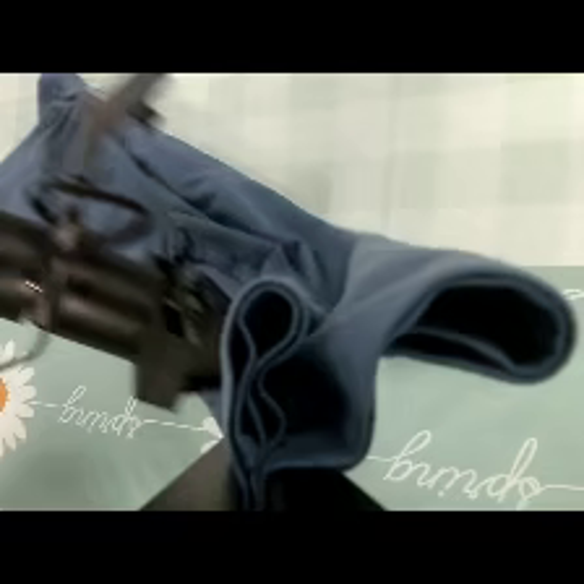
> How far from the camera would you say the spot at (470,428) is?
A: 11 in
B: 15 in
B
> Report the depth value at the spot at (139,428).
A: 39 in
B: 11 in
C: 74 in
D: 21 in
D
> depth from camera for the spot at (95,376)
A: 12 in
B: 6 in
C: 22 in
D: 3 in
C
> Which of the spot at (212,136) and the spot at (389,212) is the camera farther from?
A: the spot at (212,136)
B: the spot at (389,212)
A
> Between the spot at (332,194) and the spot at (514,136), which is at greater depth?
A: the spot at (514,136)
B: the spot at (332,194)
B
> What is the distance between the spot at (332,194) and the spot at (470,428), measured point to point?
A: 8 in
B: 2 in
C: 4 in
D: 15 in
A
